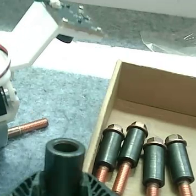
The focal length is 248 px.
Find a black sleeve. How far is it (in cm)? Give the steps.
Pixel: (64, 159)
Edges: (44, 176), (81, 179)
Apparent span = √((81 - 44)² + (179 - 176)²) = 37 px
Physical span ≈ 1.8 cm
Distance = focal length · physical span / apparent span = 248 · 1.8 / 37 = 12.1 cm
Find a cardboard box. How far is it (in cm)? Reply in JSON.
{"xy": [167, 90], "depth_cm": 25.2}
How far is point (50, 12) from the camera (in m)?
0.159
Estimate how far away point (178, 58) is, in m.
0.333
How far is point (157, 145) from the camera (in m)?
0.221
